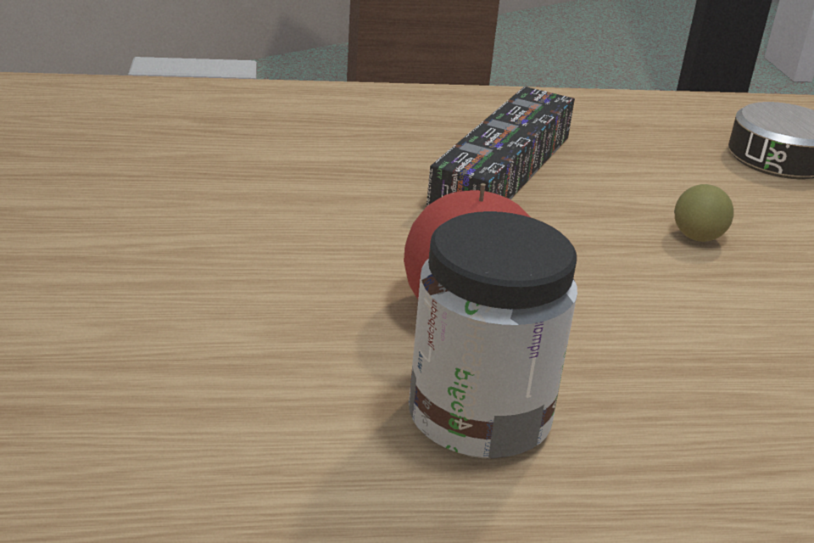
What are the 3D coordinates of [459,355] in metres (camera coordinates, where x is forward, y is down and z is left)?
(0.460, 0.038, -0.024)

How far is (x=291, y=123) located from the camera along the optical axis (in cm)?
82.8

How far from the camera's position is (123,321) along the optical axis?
571 millimetres

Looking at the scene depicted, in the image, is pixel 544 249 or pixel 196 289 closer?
pixel 544 249

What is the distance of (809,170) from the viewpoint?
2.621 feet

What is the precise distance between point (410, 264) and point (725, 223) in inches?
9.60

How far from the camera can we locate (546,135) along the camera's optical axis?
77.5 cm

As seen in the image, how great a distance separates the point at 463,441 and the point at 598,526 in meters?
0.073

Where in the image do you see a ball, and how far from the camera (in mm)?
(704,212), 679 mm

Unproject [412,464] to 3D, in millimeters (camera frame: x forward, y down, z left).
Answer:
(487, 93, -3)

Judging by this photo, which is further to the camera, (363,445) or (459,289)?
(363,445)

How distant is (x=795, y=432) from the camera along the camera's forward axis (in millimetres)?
530

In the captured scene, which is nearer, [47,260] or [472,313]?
[472,313]

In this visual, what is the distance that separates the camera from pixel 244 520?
17.62 inches

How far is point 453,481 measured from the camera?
479 millimetres

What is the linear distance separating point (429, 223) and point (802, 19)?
10.264 ft

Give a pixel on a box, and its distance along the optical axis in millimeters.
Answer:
[504, 146], 729 millimeters

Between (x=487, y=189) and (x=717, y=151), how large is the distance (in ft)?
0.873

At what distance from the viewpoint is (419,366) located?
487mm
